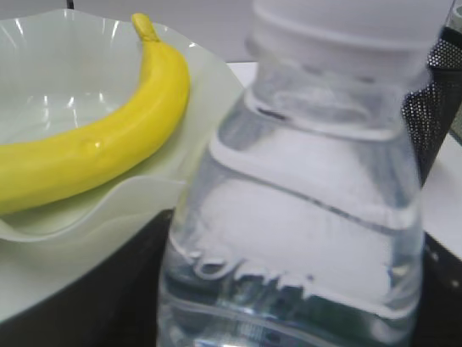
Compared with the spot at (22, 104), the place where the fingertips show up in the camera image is lower.
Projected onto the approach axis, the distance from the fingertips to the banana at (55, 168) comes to 9 cm.
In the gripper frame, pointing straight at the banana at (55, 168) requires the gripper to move down.
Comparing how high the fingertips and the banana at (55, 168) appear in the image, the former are lower.
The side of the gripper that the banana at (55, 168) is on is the left.
